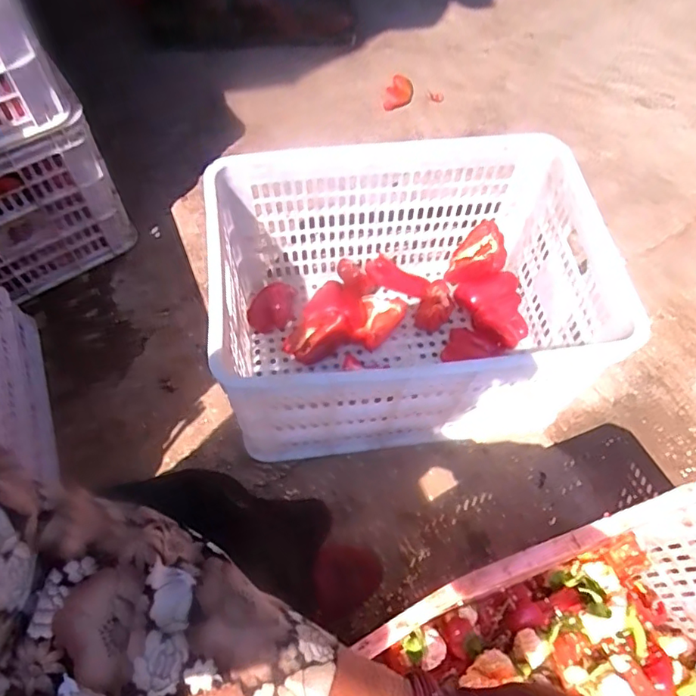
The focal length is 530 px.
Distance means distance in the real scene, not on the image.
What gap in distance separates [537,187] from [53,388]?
933 mm

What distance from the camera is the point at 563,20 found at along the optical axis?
1.429m

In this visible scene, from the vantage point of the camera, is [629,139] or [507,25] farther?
[507,25]

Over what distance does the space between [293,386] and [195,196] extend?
0.793m

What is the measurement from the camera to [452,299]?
0.942 metres

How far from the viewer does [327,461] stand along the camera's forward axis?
83.0 centimetres

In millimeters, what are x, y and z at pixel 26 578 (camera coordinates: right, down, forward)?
(-144, 103, 239)

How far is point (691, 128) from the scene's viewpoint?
1218mm

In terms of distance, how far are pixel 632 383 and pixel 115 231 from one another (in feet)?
3.353

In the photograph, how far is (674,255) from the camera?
3.407ft

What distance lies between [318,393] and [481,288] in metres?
0.421

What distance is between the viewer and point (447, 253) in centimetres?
96.9

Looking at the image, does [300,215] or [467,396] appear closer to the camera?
[467,396]

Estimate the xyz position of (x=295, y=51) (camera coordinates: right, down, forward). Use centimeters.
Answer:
(-15.2, -85.7, 154.7)

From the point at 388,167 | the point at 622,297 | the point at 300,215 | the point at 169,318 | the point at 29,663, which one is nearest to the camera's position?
the point at 29,663

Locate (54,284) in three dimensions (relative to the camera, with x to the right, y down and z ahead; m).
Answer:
(-0.587, -0.126, 1.070)

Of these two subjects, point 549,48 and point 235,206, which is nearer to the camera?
point 235,206

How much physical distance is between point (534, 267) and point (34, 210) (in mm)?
894

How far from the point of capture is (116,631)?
240mm

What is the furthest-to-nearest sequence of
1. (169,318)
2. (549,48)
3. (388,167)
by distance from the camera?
(549,48), (169,318), (388,167)

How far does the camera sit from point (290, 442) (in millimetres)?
793

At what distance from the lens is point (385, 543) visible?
0.791 m

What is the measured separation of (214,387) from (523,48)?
1205 millimetres
